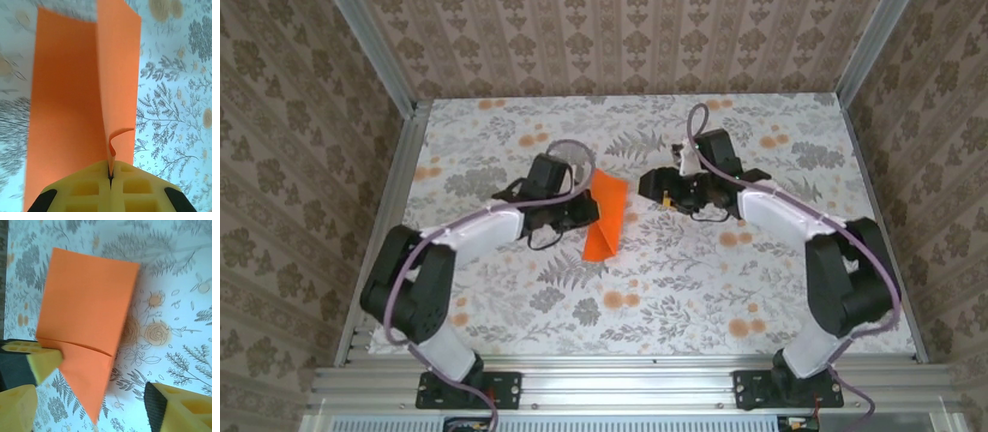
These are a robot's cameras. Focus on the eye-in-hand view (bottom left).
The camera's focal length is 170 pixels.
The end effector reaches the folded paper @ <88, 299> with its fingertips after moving 0.1 inches to the left, 0.7 inches up and 4.4 inches forward.
